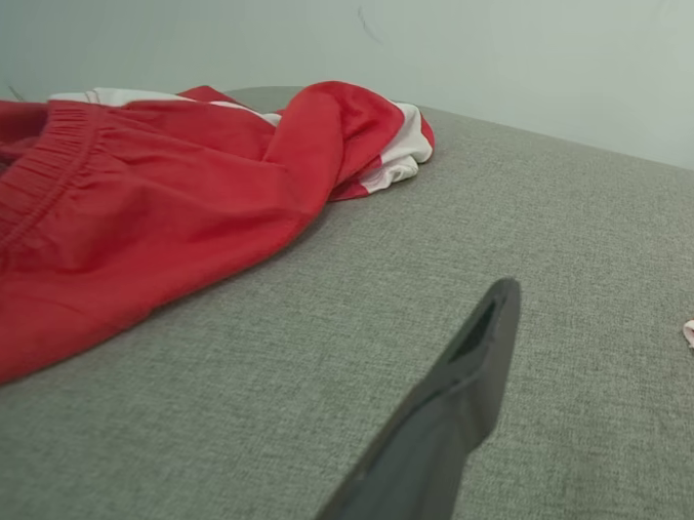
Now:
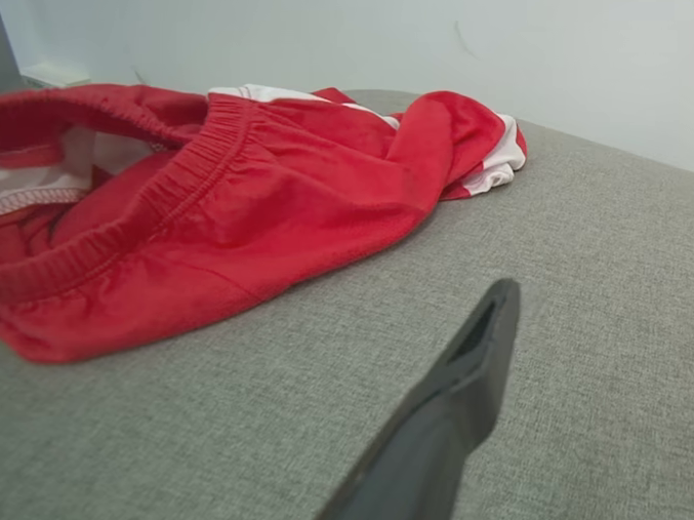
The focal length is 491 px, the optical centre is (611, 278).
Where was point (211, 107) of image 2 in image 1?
[51, 116]
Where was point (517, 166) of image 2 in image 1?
[422, 158]
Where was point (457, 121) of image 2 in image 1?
[348, 113]
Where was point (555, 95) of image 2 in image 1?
[474, 83]
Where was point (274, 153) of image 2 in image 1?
[127, 162]
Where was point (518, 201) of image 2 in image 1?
[423, 196]
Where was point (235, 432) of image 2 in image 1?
[86, 482]
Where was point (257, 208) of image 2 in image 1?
[107, 226]
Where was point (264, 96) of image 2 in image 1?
[117, 100]
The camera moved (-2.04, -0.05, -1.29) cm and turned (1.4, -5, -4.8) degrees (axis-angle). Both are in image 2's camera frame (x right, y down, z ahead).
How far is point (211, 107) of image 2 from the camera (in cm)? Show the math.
Same point in image 1: (51, 116)
Lens distortion: too large to triangulate
Depth ≈ 21.5 cm
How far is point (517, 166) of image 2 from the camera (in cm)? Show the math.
Same point in image 1: (422, 158)
Lens distortion: small
Without the rotation = (422, 158) rotated by (-1.4, 5, 4.8) degrees = (480, 161)
Disparity in x = 480 - 517 = -37 px
Pixels from centre = 480 - 611 = -131 px
Depth = (focal length * move right - pixels from centre * move ahead) / disparity = (491 * (-2.04) - (-131) * (-1.29)) / (-37) = (-1001.64 - 168.99) / (-37) = -1170.63 / (-37) = 31.6 cm
